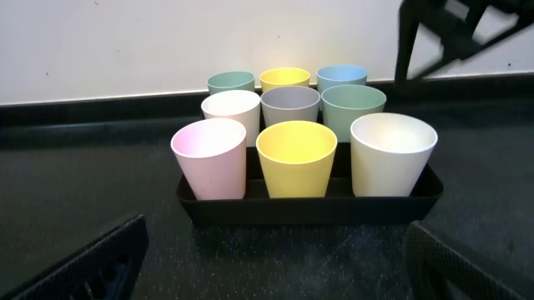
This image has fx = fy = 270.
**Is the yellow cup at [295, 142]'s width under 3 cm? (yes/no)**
No

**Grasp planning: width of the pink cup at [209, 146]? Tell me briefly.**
roughly 6.6 cm

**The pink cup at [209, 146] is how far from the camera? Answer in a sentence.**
I'd estimate 29.5 cm.

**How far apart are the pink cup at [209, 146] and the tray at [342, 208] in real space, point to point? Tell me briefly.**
approx 15.3 cm

